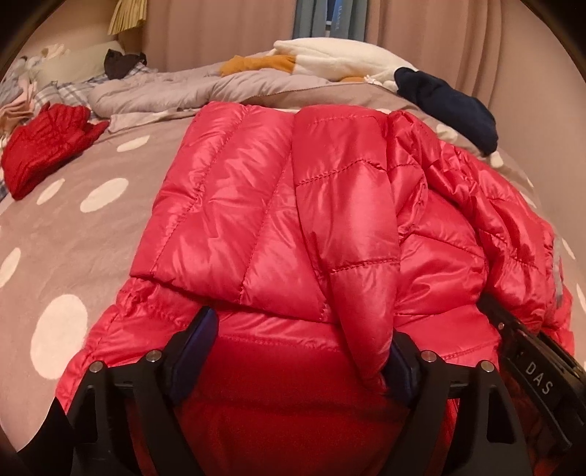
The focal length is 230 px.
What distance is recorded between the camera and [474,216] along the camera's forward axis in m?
0.117

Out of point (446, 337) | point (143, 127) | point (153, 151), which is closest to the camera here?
point (446, 337)

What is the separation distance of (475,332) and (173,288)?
0.551 feet

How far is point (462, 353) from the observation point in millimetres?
83

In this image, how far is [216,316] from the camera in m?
0.102

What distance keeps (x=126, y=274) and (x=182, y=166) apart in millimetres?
88

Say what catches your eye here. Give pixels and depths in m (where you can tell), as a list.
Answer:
- rumpled grey duvet (175, 91): 0.472 m
- bed (84, 215)
- window (326, 18)
- red jacket (43, 146)

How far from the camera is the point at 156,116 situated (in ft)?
1.416

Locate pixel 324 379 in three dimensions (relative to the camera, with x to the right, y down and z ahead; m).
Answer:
(0.014, 0.057, 0.089)

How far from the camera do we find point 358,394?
0.083 m

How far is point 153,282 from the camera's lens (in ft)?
0.340

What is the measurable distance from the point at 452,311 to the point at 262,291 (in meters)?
0.108

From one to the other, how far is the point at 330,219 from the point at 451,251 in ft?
0.252

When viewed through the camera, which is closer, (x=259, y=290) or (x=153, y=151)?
(x=259, y=290)

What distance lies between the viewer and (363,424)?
0.073 metres

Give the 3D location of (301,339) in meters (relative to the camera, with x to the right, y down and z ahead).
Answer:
(0.004, 0.041, 0.101)

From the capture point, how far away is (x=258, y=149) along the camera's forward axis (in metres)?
0.123

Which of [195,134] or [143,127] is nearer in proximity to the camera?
[195,134]
